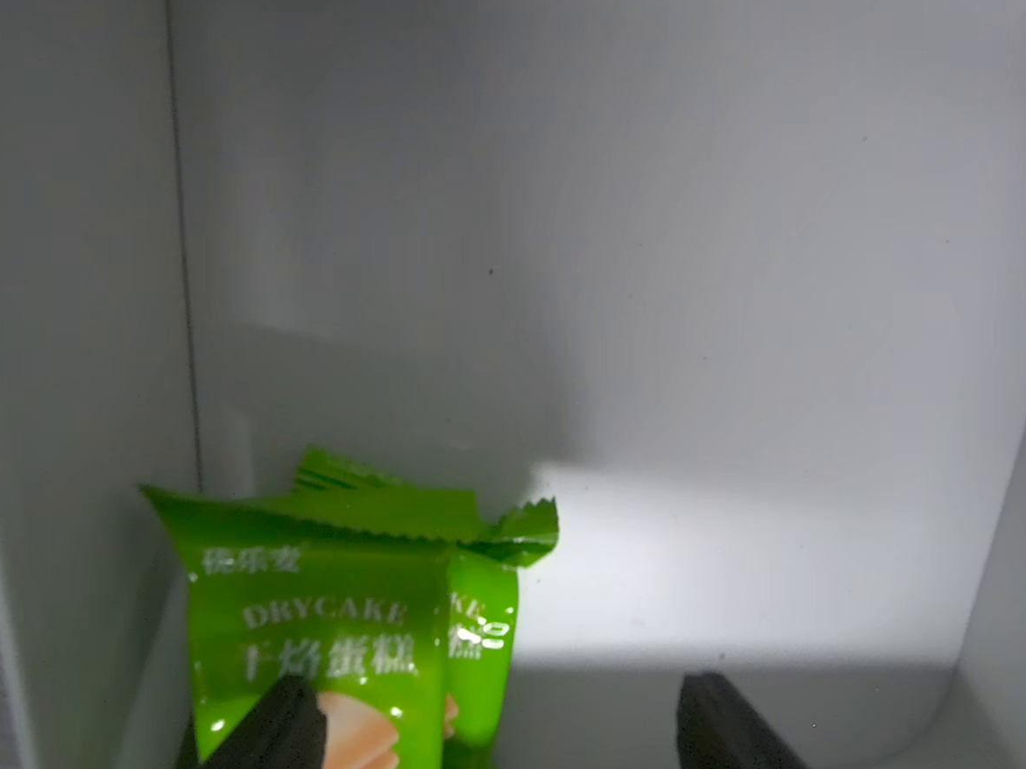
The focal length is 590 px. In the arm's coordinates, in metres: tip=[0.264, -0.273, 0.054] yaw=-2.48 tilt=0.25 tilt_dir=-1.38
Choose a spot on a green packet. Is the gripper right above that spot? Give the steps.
Green packet: pixel (516, 541)
Where the gripper would land: (472, 666)
Offset right in the image ≈ 0.009 m
Offset up in the image ≈ 0.020 m
Image right, in the arm's axes = (cos(yaw), sin(yaw)) = (cos(-2.48), sin(-2.48)) = (-0.789, -0.614)
Image up, in the arm's axes = (-sin(yaw), cos(yaw)) = (0.614, -0.789)
Move = offset right * image right + offset up * image up = 0.009 * (-0.789, -0.614) + 0.020 * (0.614, -0.789) = (0.005, -0.021) m
Target = tip + move = (0.264, -0.273) + (0.005, -0.021) = (0.269, -0.294) m
Length of the move = sqrt(0.005^2 + (-0.021)^2) = 0.022 m
Lined up (within 0.02 m)? 0.022 >= 0.02, so no
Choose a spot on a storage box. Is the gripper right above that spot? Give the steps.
Storage box: pixel (680, 202)
Where the gripper would land: (472, 666)
Offset right in the image ≈ 0.044 m
Offset up in the image ≈ 0.076 m
Image right, in the arm's axes = (cos(yaw), sin(yaw)) = (cos(-2.48), sin(-2.48)) = (-0.789, -0.614)
Image up, in the arm's axes = (-sin(yaw), cos(yaw)) = (0.614, -0.789)
Move = offset right * image right + offset up * image up = 0.044 * (-0.789, -0.614) + 0.076 * (0.614, -0.789) = (0.012, -0.087) m
Target = tip + move = (0.264, -0.273) + (0.012, -0.087) = (0.276, -0.360) m
Length of the move = sqrt(0.012^2 + (-0.087)^2) = 0.088 m
Lined up (within 0.02 m)? 0.088 >= 0.02, so no
